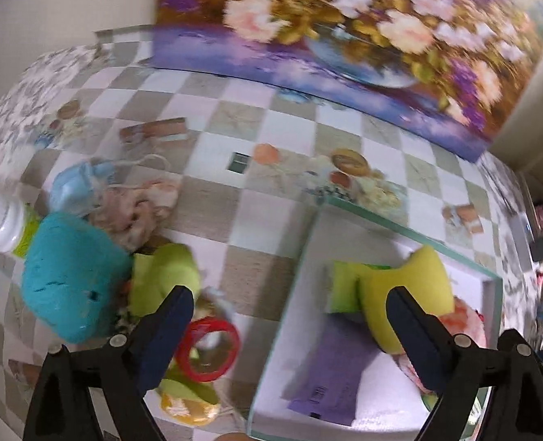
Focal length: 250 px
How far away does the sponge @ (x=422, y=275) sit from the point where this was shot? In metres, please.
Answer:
0.189
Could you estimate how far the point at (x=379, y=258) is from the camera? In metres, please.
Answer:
0.250
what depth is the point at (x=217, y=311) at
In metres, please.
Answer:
0.212
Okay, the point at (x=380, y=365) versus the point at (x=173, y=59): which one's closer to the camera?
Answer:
point at (x=380, y=365)
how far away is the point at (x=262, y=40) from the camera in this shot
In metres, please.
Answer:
0.277
